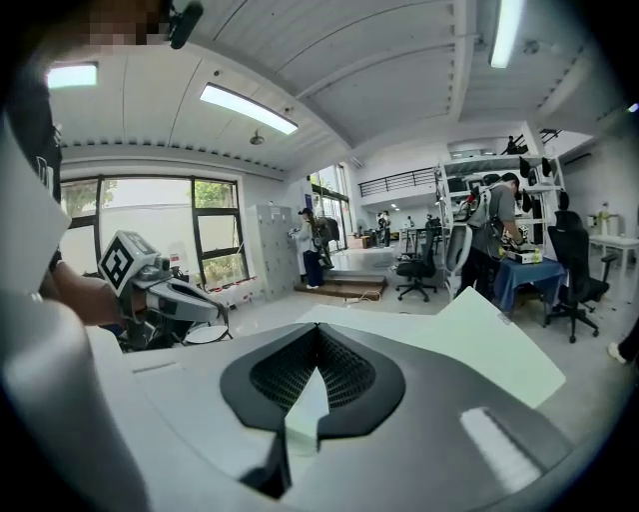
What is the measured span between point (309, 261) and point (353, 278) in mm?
962

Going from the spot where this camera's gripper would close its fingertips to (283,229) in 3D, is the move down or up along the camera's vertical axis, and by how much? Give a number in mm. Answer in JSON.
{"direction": "up", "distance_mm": 503}

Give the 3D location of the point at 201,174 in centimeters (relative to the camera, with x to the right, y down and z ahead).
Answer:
(-223.6, -144.2, 223.7)

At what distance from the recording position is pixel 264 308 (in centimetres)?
244.8

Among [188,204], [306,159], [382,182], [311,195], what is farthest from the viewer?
[382,182]

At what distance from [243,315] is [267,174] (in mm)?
2985

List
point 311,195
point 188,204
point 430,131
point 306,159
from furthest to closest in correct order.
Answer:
point 311,195
point 306,159
point 188,204
point 430,131

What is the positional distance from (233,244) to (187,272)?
4.056 ft

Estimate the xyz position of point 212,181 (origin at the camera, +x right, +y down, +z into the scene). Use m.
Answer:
(-2.151, -1.389, 2.494)

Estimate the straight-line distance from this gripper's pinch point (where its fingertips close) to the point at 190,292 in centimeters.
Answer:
21.9

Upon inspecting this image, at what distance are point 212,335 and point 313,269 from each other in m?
2.146

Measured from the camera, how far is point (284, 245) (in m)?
3.113

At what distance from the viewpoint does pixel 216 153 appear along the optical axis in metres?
2.167

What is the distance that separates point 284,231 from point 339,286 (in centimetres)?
161.2

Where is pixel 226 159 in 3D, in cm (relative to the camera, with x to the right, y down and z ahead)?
(-178.4, -174.6, 235.5)

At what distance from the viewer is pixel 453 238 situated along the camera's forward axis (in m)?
1.150

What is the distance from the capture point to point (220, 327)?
45.86 inches

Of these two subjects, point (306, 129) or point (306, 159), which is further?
point (306, 159)

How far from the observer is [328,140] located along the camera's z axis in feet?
8.144

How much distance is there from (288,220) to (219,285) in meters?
1.962

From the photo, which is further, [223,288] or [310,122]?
[223,288]

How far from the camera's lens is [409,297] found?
2.049 metres

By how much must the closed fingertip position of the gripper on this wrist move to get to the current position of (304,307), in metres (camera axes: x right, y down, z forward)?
(-0.245, 0.874, 2.259)

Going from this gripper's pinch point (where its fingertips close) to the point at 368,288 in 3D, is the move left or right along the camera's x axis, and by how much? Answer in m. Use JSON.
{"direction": "right", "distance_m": 0.870}

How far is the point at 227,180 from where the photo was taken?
2.751m

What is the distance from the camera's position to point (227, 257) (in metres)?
2.777

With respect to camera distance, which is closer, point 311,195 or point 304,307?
point 304,307
